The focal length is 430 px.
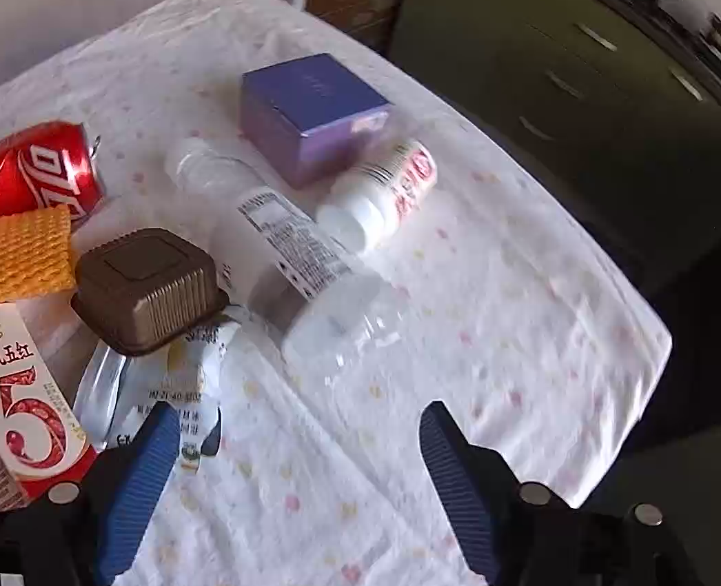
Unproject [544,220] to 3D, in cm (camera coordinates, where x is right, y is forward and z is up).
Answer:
(14.3, 30.2, 5.5)

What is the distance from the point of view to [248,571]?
17.4 centimetres

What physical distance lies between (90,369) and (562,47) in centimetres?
144.9

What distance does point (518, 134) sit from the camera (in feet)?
4.58

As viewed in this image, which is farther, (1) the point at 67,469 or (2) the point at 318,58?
(2) the point at 318,58

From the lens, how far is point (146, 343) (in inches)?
7.12

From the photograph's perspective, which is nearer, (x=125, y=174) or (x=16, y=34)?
(x=125, y=174)

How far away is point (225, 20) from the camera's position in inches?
14.09

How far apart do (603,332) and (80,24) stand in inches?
44.92

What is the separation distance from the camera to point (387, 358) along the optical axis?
245 millimetres

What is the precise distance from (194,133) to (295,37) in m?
0.15

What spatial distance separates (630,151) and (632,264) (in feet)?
1.43

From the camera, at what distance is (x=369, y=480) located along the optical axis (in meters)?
0.21

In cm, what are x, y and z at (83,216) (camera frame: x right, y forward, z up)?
(-18.5, 24.0, 5.4)

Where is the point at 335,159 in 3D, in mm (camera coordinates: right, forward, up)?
(-16, 282, 91)

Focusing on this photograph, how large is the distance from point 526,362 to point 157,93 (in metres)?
0.36

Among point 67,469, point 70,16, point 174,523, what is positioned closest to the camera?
point 67,469

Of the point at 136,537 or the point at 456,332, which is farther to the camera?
the point at 456,332

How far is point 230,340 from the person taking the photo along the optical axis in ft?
0.75

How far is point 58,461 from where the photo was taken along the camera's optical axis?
0.13 m

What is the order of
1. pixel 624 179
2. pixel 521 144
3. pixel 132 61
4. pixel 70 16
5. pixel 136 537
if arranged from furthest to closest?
pixel 521 144 → pixel 624 179 → pixel 70 16 → pixel 132 61 → pixel 136 537

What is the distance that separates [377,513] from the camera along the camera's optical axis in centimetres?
20.4

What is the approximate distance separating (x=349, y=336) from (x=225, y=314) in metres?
0.07
